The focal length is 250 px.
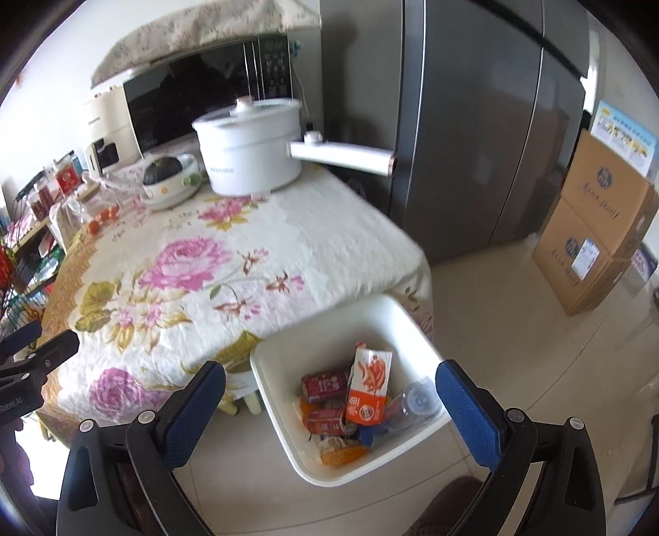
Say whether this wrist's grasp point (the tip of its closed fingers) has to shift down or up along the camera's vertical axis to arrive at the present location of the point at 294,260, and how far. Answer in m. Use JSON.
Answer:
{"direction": "up", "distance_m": 0.078}

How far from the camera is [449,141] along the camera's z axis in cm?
42.7

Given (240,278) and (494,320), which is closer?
(240,278)

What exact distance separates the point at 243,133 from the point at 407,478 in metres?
0.743

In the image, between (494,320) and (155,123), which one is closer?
(155,123)

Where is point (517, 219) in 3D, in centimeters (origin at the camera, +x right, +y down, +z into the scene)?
(69.1, -26.1, 73.2)

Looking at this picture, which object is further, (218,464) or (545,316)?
(545,316)

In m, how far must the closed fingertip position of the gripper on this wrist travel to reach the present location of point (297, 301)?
0.188

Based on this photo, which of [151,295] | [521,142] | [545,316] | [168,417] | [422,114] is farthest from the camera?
[545,316]

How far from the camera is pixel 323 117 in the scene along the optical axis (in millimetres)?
853

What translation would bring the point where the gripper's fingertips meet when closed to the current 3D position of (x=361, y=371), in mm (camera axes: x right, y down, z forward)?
(47, 92, 257)

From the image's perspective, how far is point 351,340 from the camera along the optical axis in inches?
17.75

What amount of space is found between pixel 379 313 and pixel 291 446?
237 millimetres

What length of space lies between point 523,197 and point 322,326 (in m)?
0.818

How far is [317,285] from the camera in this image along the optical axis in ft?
1.073

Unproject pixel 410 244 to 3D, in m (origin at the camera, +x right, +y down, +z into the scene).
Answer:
(0.123, -0.070, 0.376)

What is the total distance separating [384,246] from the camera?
0.375 metres

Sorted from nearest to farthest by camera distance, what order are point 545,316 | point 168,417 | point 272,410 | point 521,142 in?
point 168,417 → point 272,410 → point 521,142 → point 545,316

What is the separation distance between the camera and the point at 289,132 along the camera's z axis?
0.423m

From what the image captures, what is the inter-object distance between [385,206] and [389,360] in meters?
0.414

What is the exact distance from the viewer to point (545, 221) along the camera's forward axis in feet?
2.721

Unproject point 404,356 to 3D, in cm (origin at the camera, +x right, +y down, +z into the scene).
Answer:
(11.6, 10.5, 38.2)

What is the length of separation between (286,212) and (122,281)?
0.337m

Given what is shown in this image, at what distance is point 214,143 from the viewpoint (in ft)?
1.262

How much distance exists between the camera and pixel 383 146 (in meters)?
0.534

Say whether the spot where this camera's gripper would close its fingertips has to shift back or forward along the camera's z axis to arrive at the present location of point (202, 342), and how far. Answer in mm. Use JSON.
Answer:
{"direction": "forward", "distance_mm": 143}

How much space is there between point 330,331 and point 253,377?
14.8 centimetres
